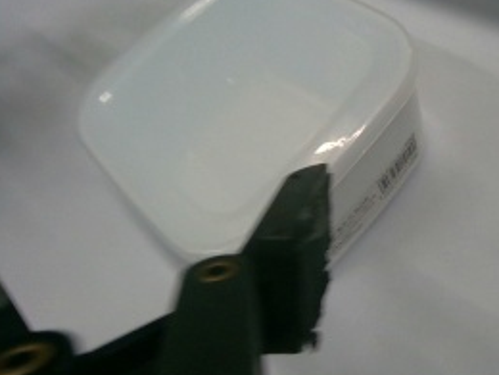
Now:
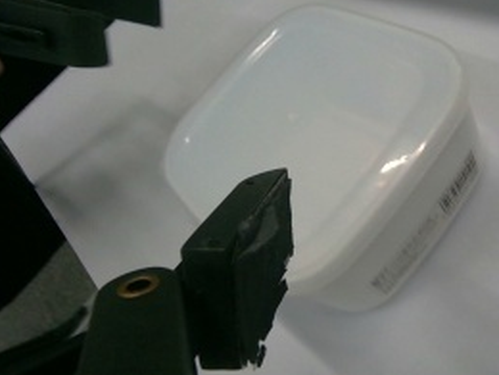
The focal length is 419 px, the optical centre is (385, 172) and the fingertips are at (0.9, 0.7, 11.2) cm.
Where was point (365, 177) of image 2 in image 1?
[302, 154]
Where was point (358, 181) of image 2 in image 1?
[294, 157]
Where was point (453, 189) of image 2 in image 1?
[393, 171]
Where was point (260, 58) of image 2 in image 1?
[199, 15]
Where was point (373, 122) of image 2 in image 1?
[314, 97]
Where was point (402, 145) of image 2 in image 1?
[343, 124]
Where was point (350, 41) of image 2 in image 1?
[299, 9]
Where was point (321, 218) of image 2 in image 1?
[252, 192]
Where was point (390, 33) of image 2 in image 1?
[341, 7]
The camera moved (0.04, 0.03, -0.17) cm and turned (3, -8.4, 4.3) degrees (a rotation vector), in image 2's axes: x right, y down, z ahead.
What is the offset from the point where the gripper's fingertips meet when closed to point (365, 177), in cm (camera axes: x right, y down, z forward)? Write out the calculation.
In image 1: (302, 154)
Lens distortion: small
Corrected for the turn = (302, 154) rotated by (-3, 8.4, -4.3) degrees = (364, 180)
Shift in y = 180 − 177 = 3 px, too small to triangulate
Depth ≈ 14.3 cm
Right of the camera = (x − centre x) × depth ÷ focal length = (365 − 385) × 14.3 ÷ 419 = -0.7 cm
Down from the camera = (y − centre y) × depth ÷ focal length = (177 − 172) × 14.3 ÷ 419 = 0.2 cm
Offset = (right, down, depth) − fingertips = (-0.7, 0.2, 14.3) − (0.9, 0.7, 11.2) = (-1.6, -0.5, 3.1) cm
Between the fingers? no
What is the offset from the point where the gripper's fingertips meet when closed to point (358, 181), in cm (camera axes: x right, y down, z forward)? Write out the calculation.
In image 1: (294, 157)
Lens distortion: small
Corrected for the turn = (294, 157) rotated by (-3, 8.4, -4.3) degrees = (357, 183)
Shift in y = 183 − 181 = 2 px, too small to triangulate
Depth ≈ 14.3 cm
Right of the camera = (x − centre x) × depth ÷ focal length = (358 − 385) × 14.3 ÷ 419 = -0.9 cm
Down from the camera = (y − centre y) × depth ÷ focal length = (181 − 172) × 14.3 ÷ 419 = 0.3 cm
Offset = (right, down, depth) − fingertips = (-0.9, 0.3, 14.3) − (0.9, 0.7, 11.2) = (-1.8, -0.4, 3.1) cm
Between the fingers? no
